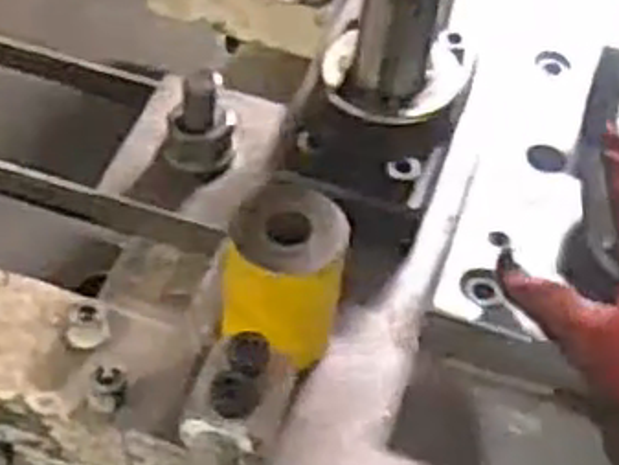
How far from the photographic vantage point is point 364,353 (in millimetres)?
543

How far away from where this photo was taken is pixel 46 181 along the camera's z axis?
28.54 inches

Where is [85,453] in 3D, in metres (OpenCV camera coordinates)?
(-0.101, 0.099, 0.532)

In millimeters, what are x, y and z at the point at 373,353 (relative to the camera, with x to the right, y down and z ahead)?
(29, 55, 544)

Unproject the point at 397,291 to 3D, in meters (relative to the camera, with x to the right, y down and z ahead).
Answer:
(0.041, 0.028, 0.571)

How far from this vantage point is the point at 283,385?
0.506 m

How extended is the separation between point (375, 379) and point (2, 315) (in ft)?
0.574

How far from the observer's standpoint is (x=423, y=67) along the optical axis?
1.934 ft

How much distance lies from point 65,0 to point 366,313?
394 mm

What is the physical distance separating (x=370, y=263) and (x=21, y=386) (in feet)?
0.570

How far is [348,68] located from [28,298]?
190 mm

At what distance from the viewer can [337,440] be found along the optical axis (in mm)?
512

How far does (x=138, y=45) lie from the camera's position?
2.632 feet

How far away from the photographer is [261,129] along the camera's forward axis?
26.24 inches

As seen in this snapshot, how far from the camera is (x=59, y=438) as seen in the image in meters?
0.531

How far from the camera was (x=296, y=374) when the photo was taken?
508 mm

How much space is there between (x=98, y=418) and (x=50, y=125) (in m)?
0.275
